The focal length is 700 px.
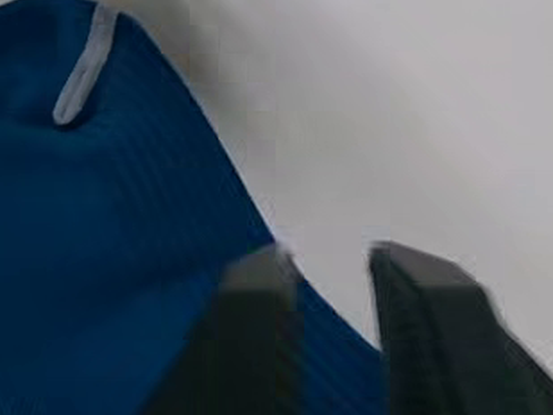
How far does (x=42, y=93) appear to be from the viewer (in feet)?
0.678

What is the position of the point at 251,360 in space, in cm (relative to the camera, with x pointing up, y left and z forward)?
(-1.5, 0.2, 6.8)

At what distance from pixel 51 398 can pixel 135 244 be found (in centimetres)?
4.2

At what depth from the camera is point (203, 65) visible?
230mm

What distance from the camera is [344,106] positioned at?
222 mm

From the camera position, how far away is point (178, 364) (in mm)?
71

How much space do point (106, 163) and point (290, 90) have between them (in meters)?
0.066

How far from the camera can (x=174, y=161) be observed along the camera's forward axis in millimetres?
193

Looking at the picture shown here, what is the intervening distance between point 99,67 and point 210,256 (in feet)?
0.241

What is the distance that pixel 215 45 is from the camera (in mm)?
237

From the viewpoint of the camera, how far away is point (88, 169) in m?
0.190

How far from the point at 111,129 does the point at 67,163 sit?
1.6cm

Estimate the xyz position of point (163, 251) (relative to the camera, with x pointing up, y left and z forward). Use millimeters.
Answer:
(-11, 29, 177)

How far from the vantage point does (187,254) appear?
17.7 cm

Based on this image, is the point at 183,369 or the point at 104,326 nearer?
the point at 183,369

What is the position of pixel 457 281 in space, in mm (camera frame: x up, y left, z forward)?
(-9, -21, 81)

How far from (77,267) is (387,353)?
0.108 meters

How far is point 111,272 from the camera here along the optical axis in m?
0.173

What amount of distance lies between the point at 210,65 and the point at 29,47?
5.7 cm
